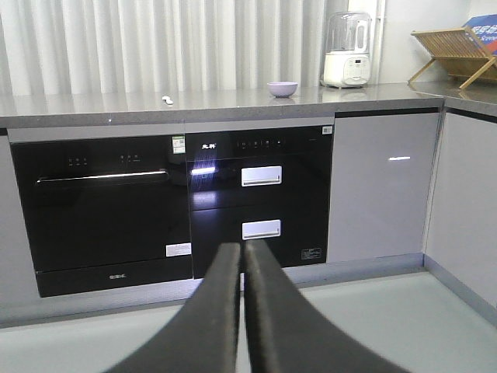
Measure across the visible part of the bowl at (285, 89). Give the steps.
Actual size: about 11.3 cm
Endpoints: (269, 89), (296, 89)
Size in pixels = 296 - 269 = 27 px
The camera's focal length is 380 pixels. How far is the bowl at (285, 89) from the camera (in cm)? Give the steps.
Distance = focal length * actual size / size in pixels = 380 * 11.3 / 27 = 159.0 cm
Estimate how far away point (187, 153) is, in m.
1.423
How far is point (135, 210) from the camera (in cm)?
144.2
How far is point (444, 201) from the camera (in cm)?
160.8
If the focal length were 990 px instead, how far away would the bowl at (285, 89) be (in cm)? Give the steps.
Distance = focal length * actual size / size in pixels = 990 * 11.3 / 27 = 414.3 cm
